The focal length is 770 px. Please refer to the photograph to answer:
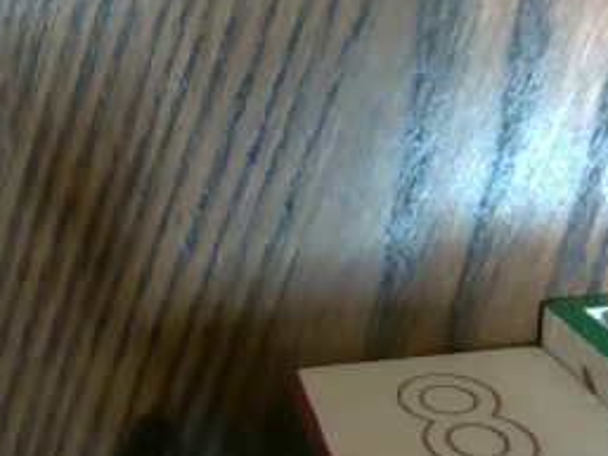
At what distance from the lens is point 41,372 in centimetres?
9.0

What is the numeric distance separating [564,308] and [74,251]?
0.191 feet

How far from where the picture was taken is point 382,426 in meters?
0.082

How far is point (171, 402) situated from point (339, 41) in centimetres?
4.8

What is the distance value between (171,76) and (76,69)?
10 mm

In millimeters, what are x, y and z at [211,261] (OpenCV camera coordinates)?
(-11, 4, 90)

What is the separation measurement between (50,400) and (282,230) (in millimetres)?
35

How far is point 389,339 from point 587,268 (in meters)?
0.026

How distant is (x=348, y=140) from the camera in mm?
89

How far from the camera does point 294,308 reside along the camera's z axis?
0.094 meters

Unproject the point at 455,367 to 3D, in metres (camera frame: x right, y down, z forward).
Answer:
(0.017, 0.016, 0.094)

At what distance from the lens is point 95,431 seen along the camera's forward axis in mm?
94

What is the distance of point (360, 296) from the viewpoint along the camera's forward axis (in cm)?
9.5

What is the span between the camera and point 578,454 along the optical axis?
78 mm

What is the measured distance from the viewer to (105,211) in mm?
86

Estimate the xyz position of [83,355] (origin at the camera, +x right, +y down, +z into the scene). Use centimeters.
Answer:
(-2.6, 1.5, 9.1)

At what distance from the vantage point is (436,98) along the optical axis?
0.089 meters
